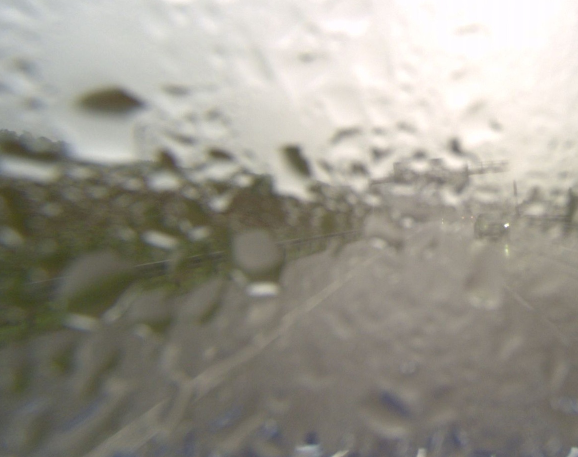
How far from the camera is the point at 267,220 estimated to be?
3470 cm

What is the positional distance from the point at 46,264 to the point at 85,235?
9.17 ft

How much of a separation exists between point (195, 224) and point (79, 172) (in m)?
5.48

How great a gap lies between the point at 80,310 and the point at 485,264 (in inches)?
419

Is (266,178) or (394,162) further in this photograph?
(394,162)

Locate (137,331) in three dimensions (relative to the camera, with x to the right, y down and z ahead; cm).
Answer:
(-217, 161, 818)

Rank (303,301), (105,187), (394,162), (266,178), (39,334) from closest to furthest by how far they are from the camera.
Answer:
(39,334), (303,301), (105,187), (266,178), (394,162)

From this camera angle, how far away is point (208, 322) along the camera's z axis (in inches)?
330

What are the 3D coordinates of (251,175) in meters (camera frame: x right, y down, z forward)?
(-2.69, -4.85, 43.69)

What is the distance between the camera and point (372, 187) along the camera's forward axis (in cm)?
6632

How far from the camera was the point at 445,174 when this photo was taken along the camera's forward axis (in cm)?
6240

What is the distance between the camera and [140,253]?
17.8m

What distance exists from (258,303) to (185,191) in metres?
23.0

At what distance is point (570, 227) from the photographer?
95.5 ft

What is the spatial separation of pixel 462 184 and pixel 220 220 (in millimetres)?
45588

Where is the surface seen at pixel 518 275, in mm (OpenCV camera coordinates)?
(5946, 1254, 10715)

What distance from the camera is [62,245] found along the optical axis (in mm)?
15909

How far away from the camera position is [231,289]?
40.1 feet

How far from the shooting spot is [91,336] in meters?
8.05

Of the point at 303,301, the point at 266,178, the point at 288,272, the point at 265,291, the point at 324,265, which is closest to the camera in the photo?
the point at 303,301

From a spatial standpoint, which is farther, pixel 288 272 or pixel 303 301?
pixel 288 272

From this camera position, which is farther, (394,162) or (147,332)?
(394,162)

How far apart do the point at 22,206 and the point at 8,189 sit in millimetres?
1181
